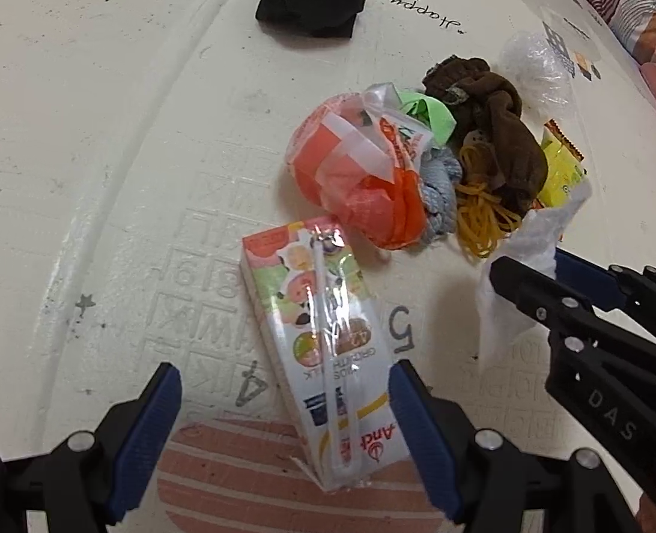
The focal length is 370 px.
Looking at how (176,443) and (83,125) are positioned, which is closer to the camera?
(176,443)

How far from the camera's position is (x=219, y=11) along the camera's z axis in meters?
0.250

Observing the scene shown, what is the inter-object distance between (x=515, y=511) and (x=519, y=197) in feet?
0.594

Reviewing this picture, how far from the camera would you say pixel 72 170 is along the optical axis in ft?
0.600

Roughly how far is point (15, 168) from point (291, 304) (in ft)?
0.689

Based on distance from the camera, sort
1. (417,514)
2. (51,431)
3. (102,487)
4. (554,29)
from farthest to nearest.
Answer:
(554,29), (417,514), (51,431), (102,487)

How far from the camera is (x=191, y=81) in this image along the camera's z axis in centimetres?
22.1

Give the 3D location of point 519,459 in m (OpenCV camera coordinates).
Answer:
(0.046, 0.044, 0.069)

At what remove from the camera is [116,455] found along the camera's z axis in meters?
0.066

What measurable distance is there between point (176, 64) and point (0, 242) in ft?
0.572

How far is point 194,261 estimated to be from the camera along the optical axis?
18.5cm

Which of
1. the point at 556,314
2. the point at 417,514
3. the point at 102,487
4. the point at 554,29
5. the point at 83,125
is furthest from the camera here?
the point at 554,29

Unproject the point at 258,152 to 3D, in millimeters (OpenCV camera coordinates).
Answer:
(-41, -70, 214)

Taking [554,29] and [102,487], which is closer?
[102,487]

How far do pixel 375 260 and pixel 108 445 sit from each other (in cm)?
16.7

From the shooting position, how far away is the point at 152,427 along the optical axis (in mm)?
84

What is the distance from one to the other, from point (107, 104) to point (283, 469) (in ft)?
0.831

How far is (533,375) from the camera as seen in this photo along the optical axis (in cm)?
21.1

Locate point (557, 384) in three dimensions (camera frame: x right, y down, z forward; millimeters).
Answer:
(69, 34, 90)

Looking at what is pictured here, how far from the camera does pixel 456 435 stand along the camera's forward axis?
80 millimetres

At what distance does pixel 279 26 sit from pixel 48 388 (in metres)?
0.307

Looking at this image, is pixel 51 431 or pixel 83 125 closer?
pixel 51 431

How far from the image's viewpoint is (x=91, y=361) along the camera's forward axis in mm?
155
